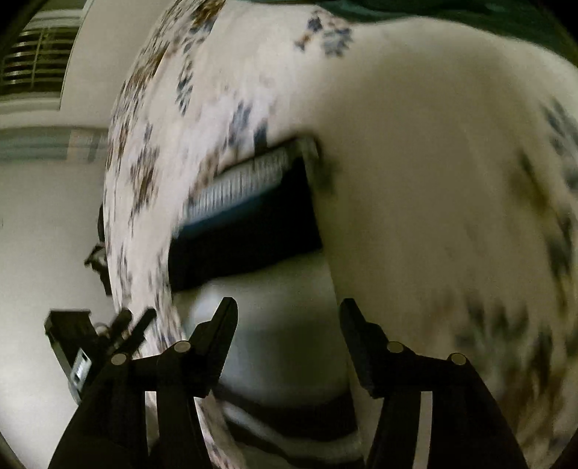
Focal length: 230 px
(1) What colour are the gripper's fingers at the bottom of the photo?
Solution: Black
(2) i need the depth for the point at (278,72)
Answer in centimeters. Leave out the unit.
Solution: 21.2
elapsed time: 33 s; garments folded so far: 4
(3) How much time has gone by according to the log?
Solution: The log says 33 seconds have gone by.
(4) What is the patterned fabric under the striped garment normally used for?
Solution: Covering a bed
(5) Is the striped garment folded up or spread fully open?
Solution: Folded up
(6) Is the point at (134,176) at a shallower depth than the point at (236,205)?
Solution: no
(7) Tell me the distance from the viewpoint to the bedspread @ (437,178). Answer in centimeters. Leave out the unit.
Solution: 13.5
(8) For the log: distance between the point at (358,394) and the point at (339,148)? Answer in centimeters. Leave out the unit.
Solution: 22.9
